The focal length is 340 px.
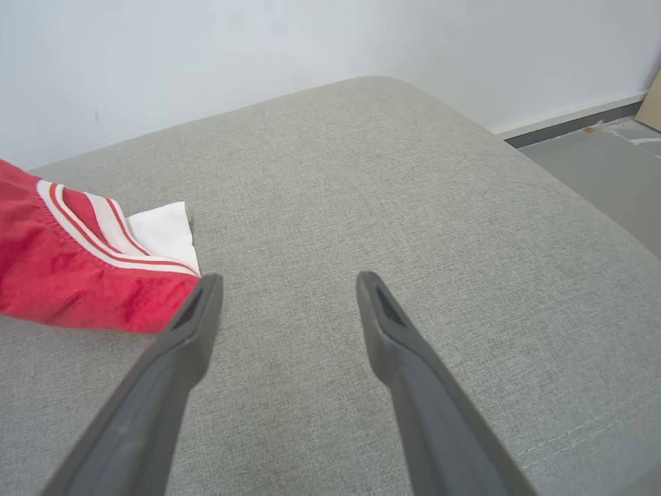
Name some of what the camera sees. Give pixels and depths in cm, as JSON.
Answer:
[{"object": "grey floor", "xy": [652, 179], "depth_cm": 81.0}]

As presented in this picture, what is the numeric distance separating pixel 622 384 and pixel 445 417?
0.213 meters

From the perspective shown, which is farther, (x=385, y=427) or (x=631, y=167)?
(x=631, y=167)

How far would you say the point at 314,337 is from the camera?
8.43 inches

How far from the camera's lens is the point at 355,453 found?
0.172 metres

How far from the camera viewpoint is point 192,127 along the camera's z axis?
439 millimetres

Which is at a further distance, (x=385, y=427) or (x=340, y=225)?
(x=340, y=225)

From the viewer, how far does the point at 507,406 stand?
0.628ft

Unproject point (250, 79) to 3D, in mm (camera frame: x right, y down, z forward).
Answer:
(-142, -297, 604)

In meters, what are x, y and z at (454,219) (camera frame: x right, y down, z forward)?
(0.097, -0.022, 0.278)

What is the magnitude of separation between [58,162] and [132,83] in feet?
0.692

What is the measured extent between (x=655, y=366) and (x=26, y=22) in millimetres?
792

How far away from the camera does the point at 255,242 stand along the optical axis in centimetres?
26.8

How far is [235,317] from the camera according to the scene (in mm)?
226

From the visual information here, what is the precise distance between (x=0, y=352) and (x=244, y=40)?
1.826 ft

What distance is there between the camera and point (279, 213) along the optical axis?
0.950ft

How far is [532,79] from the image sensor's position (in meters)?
0.781

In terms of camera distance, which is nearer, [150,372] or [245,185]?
[150,372]
